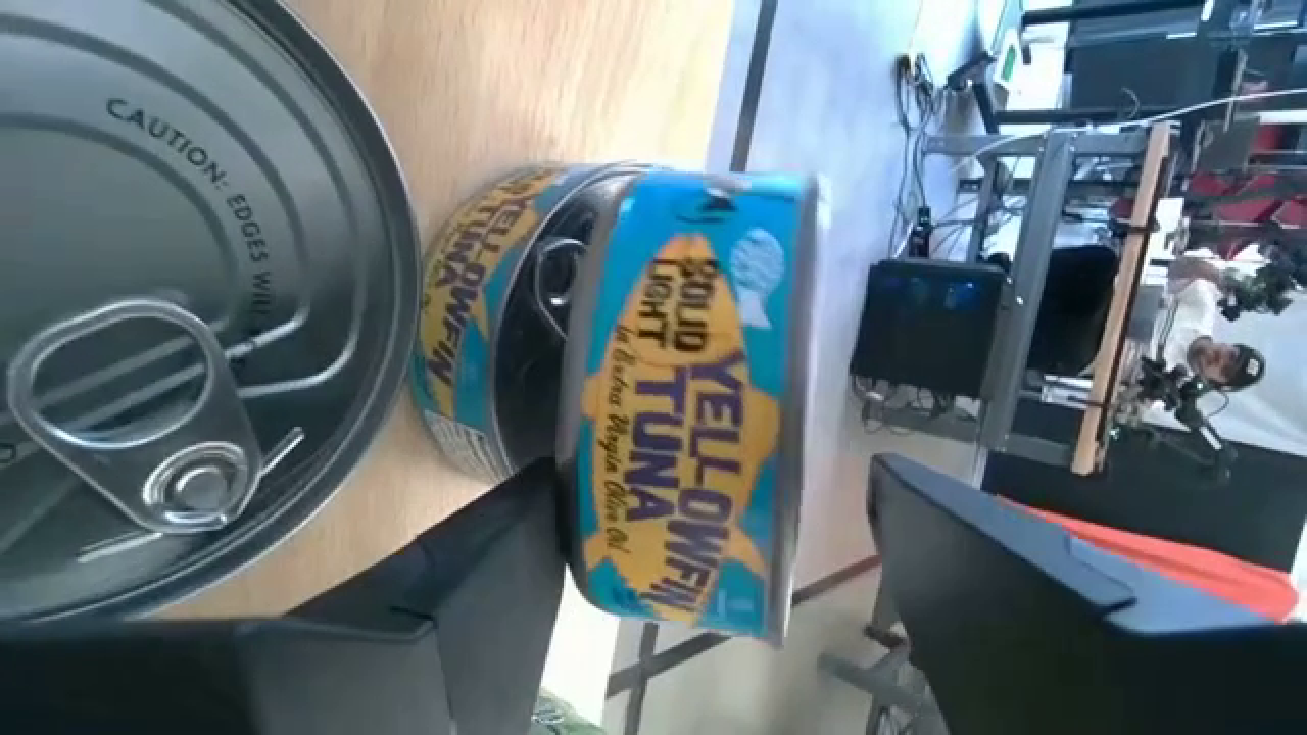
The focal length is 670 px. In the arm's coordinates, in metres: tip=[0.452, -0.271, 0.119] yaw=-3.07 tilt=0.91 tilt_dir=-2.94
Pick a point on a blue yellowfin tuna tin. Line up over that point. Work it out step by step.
Blue yellowfin tuna tin: at (685, 388)
Spot straight below the gripper: (560, 429)
Offset right in the image ≈ -0.016 m, after correcting for the viewing angle (in raw pixels, the point is right of the landing spot)
Offset up in the image ≈ 0.020 m
Image right, in the arm's axes = (cos(yaw), sin(yaw)) = (cos(-3.07), sin(-3.07)) = (-0.997, -0.072)
Image up, in the arm's axes = (-sin(yaw), cos(yaw)) = (0.072, -0.997)
Move = offset right × image right + offset up × image up = -0.016 × (-0.997, -0.072) + 0.020 × (0.072, -0.997) = (0.017, -0.019) m
New position = tip + move = (0.452, -0.271) + (0.017, -0.019) = (0.469, -0.290) m
Length of the move = √(0.017² + (-0.019)²) = 0.025 m
Lined up before the move (within 0.02 m)? 0.025 ≥ 0.02, so no
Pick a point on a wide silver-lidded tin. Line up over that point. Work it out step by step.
Wide silver-lidded tin: at (166, 307)
Spot straight below the gripper: (560, 429)
Offset right in the image ≈ -0.062 m
Offset up in the image ≈ 0.033 m
Image right, in the arm's axes = (cos(yaw), sin(yaw)) = (cos(-3.07), sin(-3.07)) = (-0.997, -0.072)
Image up, in the arm's axes = (-sin(yaw), cos(yaw)) = (0.072, -0.997)
Move = offset right × image right + offset up × image up = -0.062 × (-0.997, -0.072) + 0.033 × (0.072, -0.997) = (0.064, -0.028) m
New position = tip + move = (0.452, -0.271) + (0.064, -0.028) = (0.516, -0.299) m
Length of the move = √(0.064² + (-0.028)²) = 0.070 m
Lined up before the move (within 0.02 m)? 0.070 ≥ 0.02, so no
